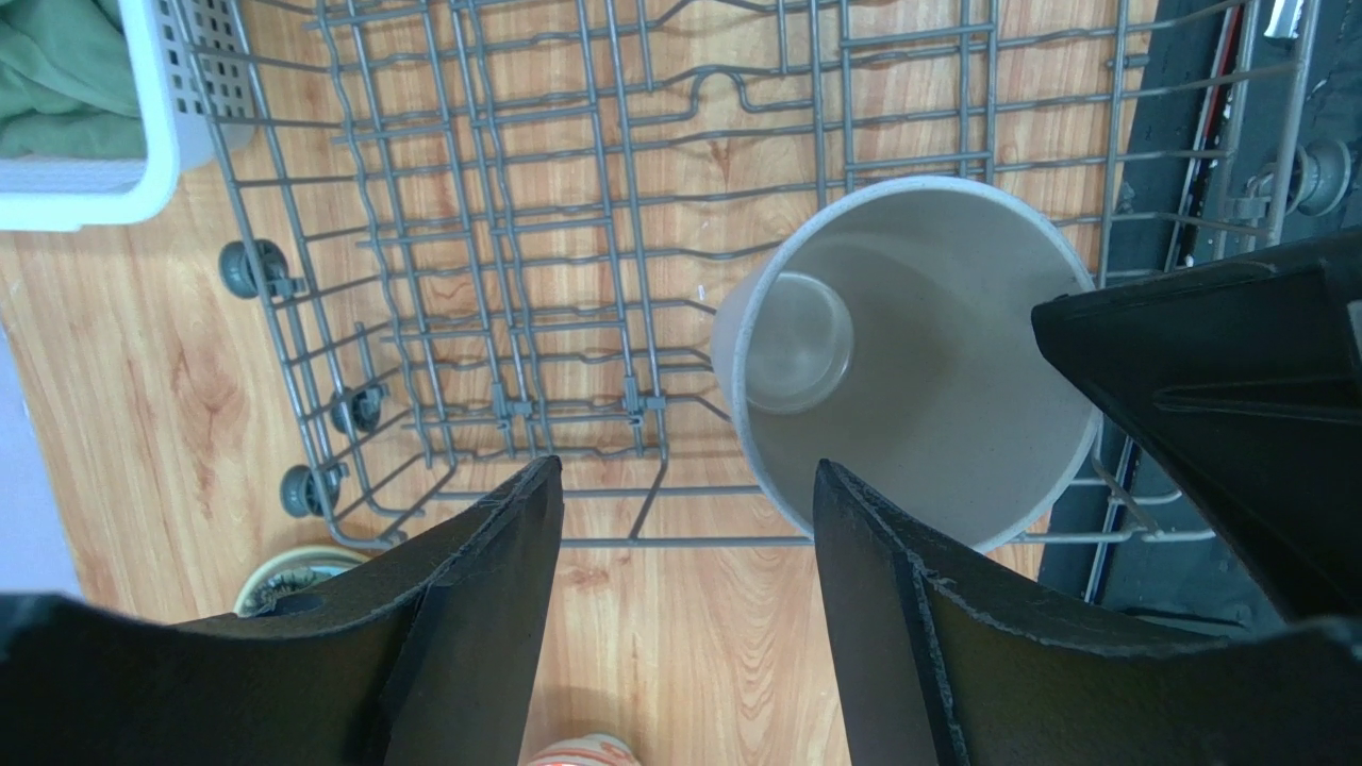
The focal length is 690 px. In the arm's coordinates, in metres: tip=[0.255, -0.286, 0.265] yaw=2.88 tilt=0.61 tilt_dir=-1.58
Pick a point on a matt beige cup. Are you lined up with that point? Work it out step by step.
Matt beige cup: at (886, 376)
Spot straight below the gripper: (771, 295)
Offset right in the image ~ 0.052 m
Offset up in the image ~ -0.005 m
Image right, in the arm's axes = (cos(yaw), sin(yaw)) = (cos(2.88), sin(2.88)) = (-0.966, 0.259)
Image up, in the arm's axes = (-sin(yaw), cos(yaw)) = (-0.259, -0.966)
Move = offset right * image right + offset up * image up = 0.052 * (-0.966, 0.259) + (-0.005) * (-0.259, -0.966) = (-0.049, 0.018) m
New position = tip + move = (0.255, -0.286) + (-0.049, 0.018) = (0.206, -0.268) m
Length of the move = sqrt((-0.049)**2 + 0.018**2) = 0.052 m
Lined up (within 0.02 m)? 0.052 >= 0.02, so no
